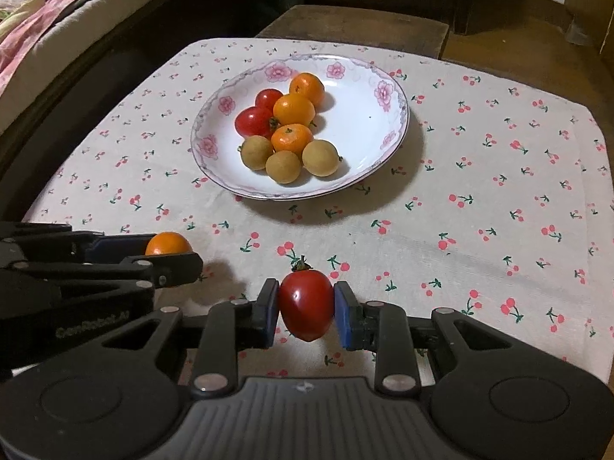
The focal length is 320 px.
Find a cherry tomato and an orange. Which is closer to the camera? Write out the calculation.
Cherry tomato: pixel (305, 297), depth ≈ 13.6 cm
Orange: pixel (293, 108), depth ≈ 26.4 cm
Comparison: 13.6 < 26.4
Closer: cherry tomato
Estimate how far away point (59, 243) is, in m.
0.15
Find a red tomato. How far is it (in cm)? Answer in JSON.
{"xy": [266, 98], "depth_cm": 28.4}
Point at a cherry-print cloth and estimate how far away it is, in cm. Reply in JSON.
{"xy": [491, 218], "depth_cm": 21.4}
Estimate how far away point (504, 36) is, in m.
0.82
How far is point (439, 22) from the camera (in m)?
0.41
